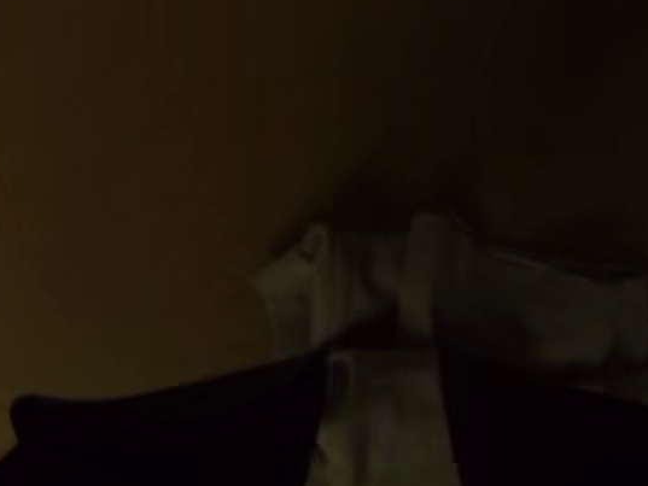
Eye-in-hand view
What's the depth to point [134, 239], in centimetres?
~20.0 centimetres

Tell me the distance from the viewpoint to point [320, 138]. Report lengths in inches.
~8.2 inches

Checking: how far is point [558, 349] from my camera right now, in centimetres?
~16.4 centimetres

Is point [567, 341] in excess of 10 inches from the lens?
no

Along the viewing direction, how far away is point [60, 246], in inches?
~7.6 inches

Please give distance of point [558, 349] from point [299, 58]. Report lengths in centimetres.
~19.7 centimetres

